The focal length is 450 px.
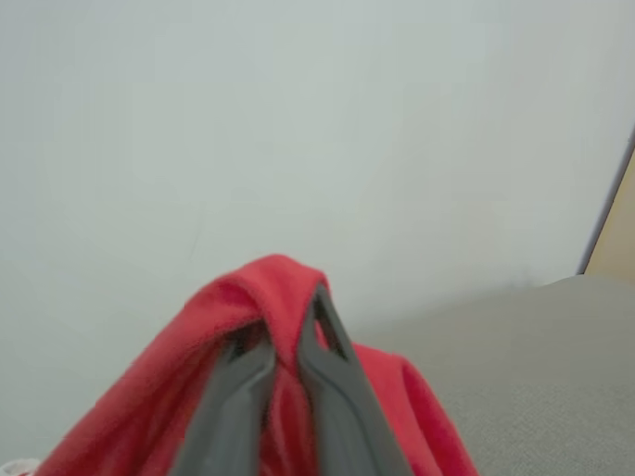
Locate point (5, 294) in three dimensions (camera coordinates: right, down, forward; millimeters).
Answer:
(-311, 56, 414)

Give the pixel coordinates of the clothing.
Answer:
[431, 432]

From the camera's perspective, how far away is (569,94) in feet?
3.471

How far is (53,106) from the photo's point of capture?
399 mm

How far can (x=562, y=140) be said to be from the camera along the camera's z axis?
1.119 meters

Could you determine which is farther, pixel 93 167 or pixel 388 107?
pixel 388 107

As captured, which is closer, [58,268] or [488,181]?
[58,268]

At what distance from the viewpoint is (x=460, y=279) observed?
41.03 inches

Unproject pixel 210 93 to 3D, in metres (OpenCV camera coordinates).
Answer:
(-0.121, -0.164, 0.505)

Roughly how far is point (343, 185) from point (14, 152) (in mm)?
444

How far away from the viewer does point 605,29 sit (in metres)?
1.050

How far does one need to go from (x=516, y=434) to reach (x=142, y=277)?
1.539 feet

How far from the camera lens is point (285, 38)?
0.550m

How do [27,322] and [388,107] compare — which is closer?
[27,322]

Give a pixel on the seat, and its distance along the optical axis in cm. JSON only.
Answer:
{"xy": [607, 406], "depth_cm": 60.3}

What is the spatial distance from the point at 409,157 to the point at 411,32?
0.194 metres

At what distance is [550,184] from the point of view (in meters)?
1.165

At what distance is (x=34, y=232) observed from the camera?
41.8 centimetres

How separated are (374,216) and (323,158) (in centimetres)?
16.5
